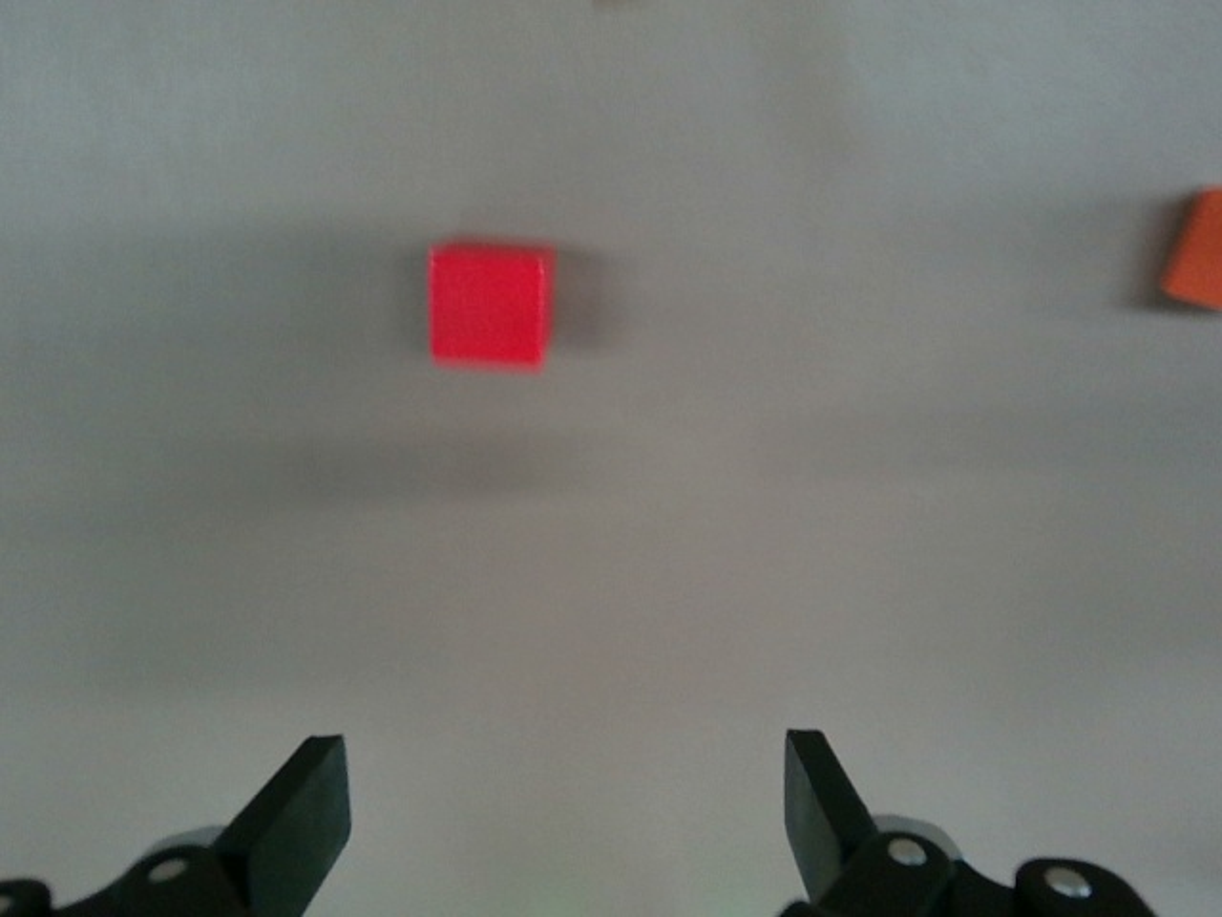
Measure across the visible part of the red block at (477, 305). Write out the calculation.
Physical span ≈ 5.2 cm
Endpoints: (428, 303), (550, 308)
Apparent span = √((550 − 428)² + (308 − 303)²) = 122 px
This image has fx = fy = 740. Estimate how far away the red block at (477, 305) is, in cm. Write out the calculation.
Distance from the camera = focal length × physical span / apparent span = 740 × 5.2 / 122 = 31.5 cm
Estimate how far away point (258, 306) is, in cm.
36.3
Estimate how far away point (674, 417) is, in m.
0.387
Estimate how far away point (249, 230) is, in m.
0.348
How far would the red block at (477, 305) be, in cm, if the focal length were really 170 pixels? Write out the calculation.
Distance from the camera = focal length × physical span / apparent span = 170 × 5.2 / 122 = 7.2 cm
